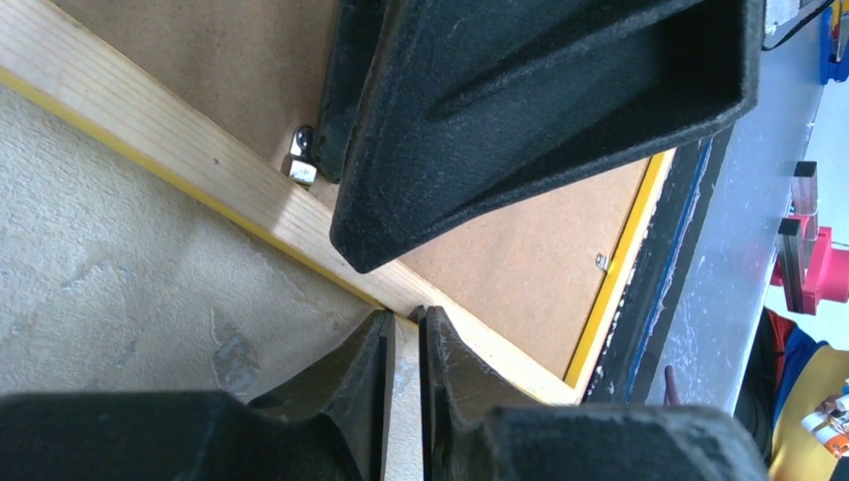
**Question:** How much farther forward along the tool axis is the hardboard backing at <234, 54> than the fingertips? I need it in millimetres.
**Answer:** 26 millimetres.

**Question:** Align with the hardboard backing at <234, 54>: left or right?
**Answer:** Looks like left.

